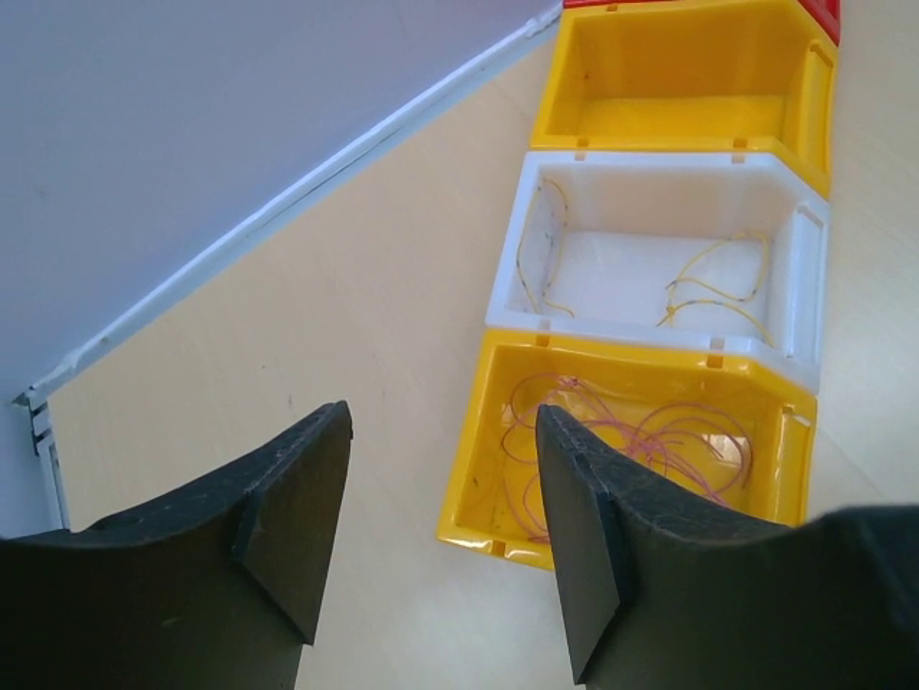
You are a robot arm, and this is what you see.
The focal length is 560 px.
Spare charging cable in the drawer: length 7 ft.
Align with the white bin at (652, 170): left or right? Answer: right
how far forward must the claw go to be level with the white bin at (652, 170)
Give it in inches. Just the number. Answer: 8.2
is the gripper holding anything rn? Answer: No, the jaws are open with nothing between them.
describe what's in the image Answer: A dark two-finger gripper is over a pale wood-look surface with a row of yellow and white plastic bins, some holding thin yellow and pink bands or strings, next to a pale grey wall or panel.
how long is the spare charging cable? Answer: 7 ft
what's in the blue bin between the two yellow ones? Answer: That middle bin is white, not blue, and it has a few yellow rubber bands or strings in it.
